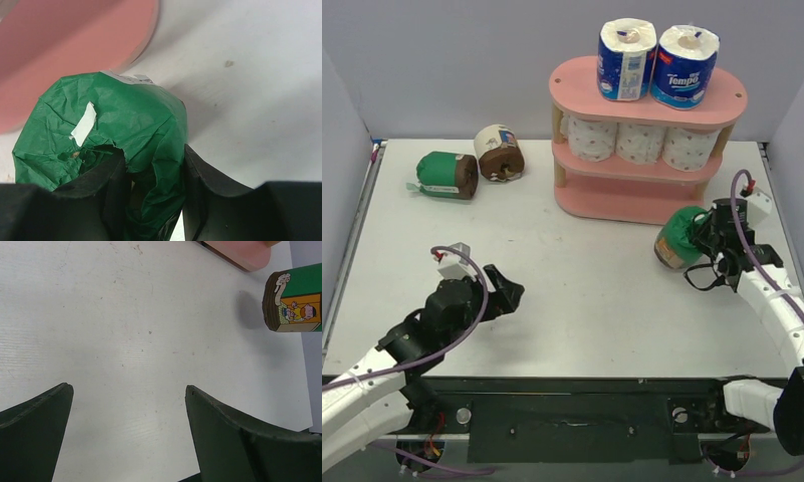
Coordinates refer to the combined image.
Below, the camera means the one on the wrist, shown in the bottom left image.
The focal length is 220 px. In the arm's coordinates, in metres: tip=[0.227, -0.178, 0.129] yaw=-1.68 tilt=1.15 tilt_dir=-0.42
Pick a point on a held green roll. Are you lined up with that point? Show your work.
Held green roll: pixel (308, 295)
Spot straight below the gripper: (70, 393)
Gap right in the image ≈ 0.323 m
Gap up in the image ≈ 0.159 m
Image right, in the arm's axes = (cos(yaw), sin(yaw)) = (cos(-1.68), sin(-1.68)) = (-0.109, -0.994)
Image up, in the arm's axes = (-sin(yaw), cos(yaw)) = (0.994, -0.109)
Move = gap right × image right + gap up × image up = 0.323 × (-0.109, -0.994) + 0.159 × (0.994, -0.109) = (0.123, -0.338) m
New position = tip + move = (0.227, -0.178) + (0.123, -0.338) = (0.350, -0.516) m
Length of the move = √(0.123² + (-0.338)²) = 0.360 m
Lined up (within 0.02 m)? 0.360 ≥ 0.02, so no
